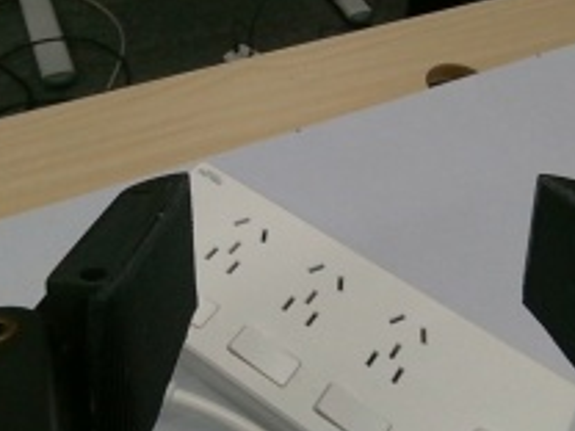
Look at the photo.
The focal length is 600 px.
Q1. closer to camera: the power strip at pixel (344, 360) or point (399, 106)?
A1. The power strip at pixel (344, 360)

Q2. Give me the depth of point (153, 114). No need to be exact.
A2. 399 mm

Q3. Tell me which of point (131, 1) and point (485, 73) is more distant from the lens.
A3. Point (131, 1)

Q4. If you measured straight from the power strip at pixel (344, 360) to point (476, 396) with a ruler, what would you get? No need to be exact.
A4. 56 mm

Q5. Which one is more distant from the lens: point (476, 396) or point (554, 150)?
A5. Point (554, 150)

Q6. Tell me the distance between point (399, 106) and point (131, 1). No need to be exact.
A6. 1287 mm

